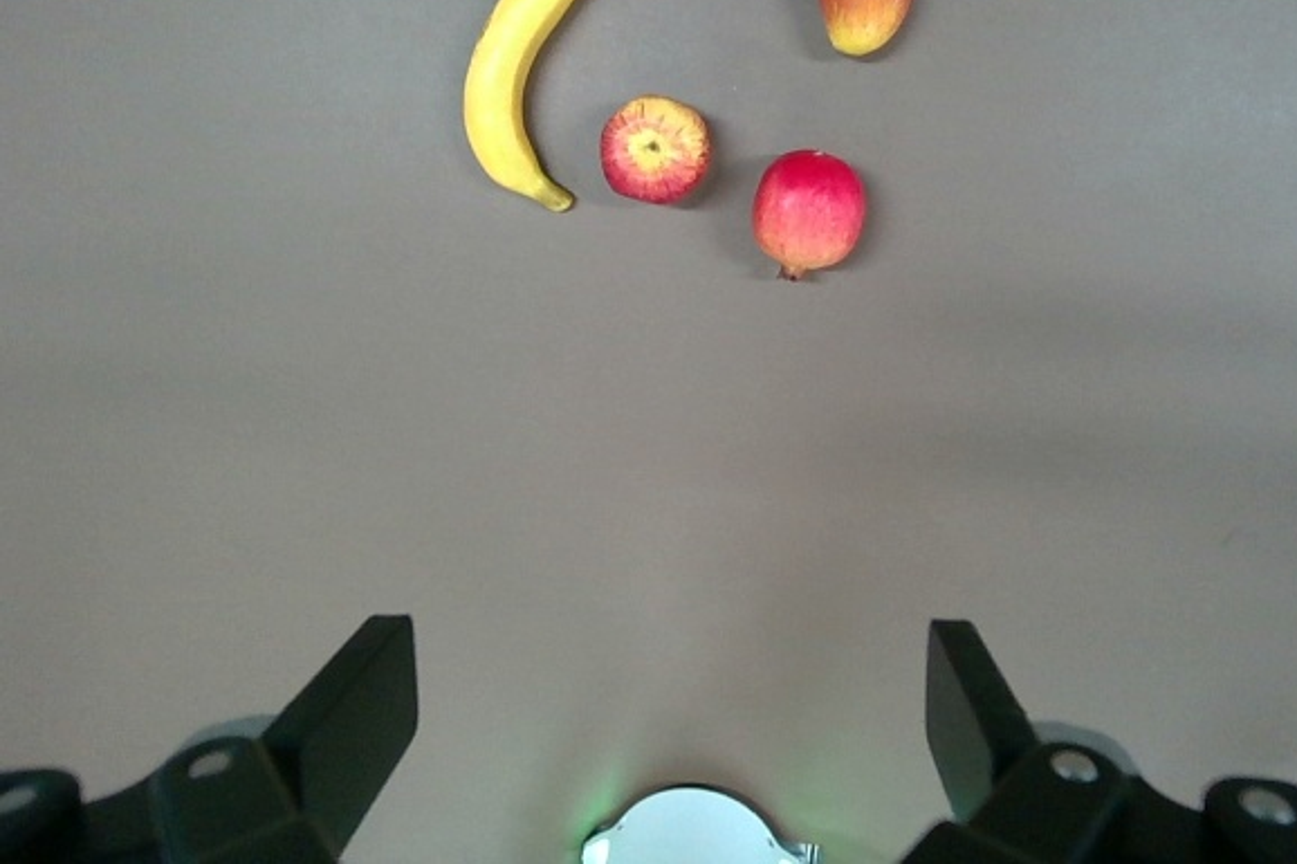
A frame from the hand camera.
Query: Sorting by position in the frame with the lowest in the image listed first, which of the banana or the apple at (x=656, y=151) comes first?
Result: The apple
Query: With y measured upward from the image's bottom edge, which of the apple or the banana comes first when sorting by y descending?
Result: The banana
